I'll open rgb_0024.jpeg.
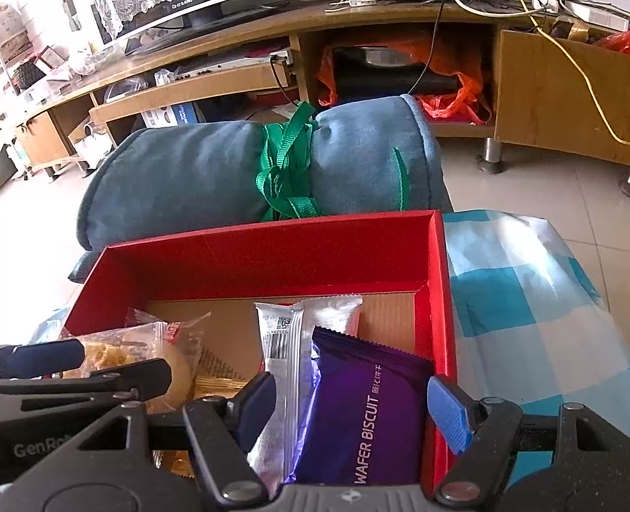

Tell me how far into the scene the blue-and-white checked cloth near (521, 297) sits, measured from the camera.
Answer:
0.243 meters
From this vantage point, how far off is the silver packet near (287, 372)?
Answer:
0.208 meters
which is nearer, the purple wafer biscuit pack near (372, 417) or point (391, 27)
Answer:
The purple wafer biscuit pack near (372, 417)
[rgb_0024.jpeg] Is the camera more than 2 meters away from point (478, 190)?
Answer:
No
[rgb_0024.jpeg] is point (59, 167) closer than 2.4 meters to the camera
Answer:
Yes
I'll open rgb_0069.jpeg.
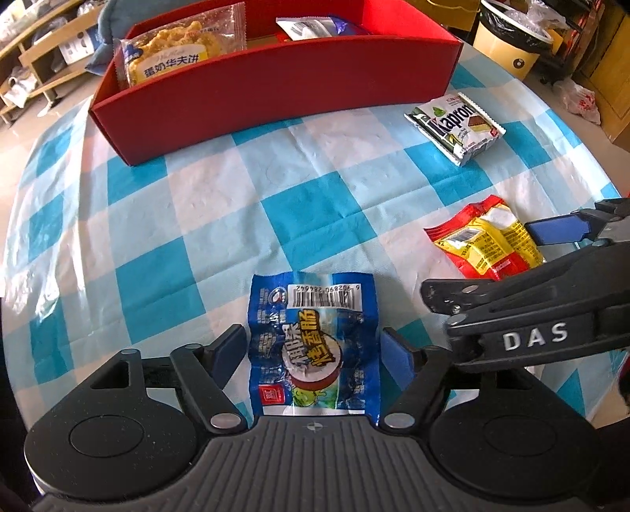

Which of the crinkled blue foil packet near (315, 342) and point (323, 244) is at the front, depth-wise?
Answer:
The crinkled blue foil packet near (315, 342)
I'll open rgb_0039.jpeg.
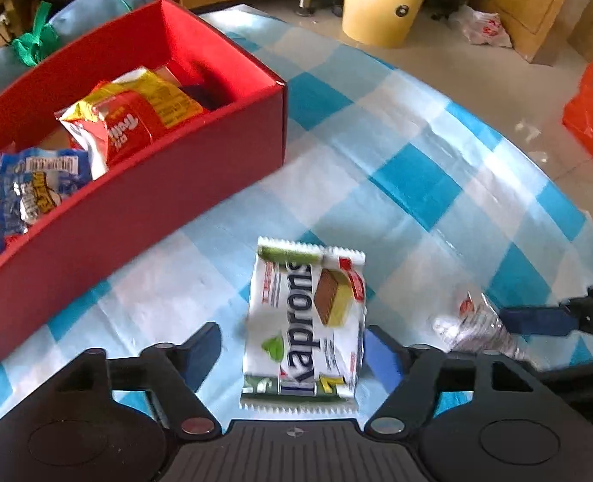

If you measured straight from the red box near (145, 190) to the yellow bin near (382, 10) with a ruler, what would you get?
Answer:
0.830 meters
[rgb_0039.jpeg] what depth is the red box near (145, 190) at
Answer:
0.140 meters
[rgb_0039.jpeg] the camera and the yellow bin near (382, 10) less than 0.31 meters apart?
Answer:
No
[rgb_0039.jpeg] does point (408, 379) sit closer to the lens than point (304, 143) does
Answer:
Yes
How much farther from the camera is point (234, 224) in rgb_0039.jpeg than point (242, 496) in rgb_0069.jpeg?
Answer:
0.153 meters
